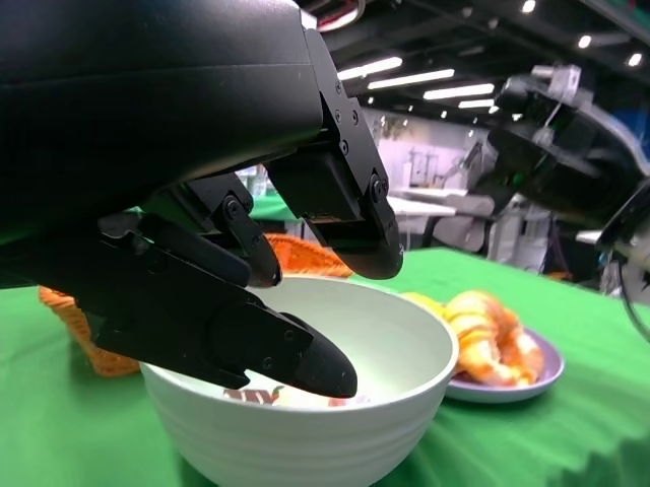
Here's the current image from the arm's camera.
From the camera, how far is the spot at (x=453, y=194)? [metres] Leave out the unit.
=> 2.107
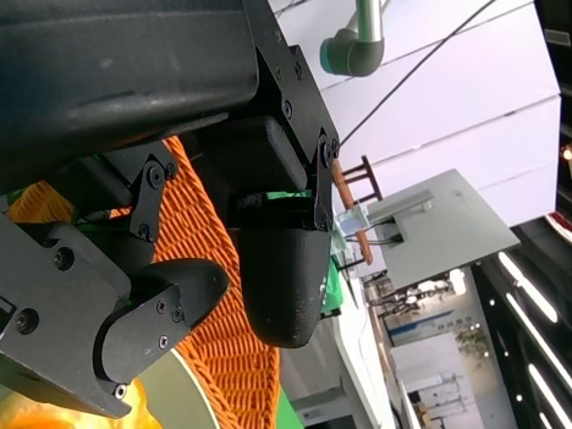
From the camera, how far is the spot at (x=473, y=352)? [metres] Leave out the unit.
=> 5.076
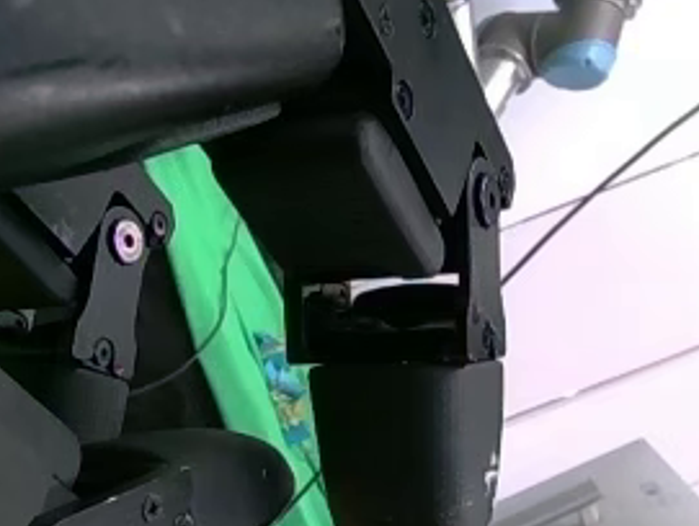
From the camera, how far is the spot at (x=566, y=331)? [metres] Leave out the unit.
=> 2.061
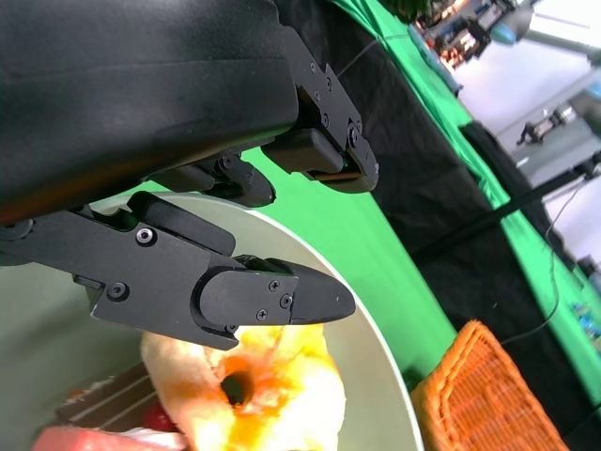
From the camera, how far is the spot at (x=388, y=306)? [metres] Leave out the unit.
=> 0.415
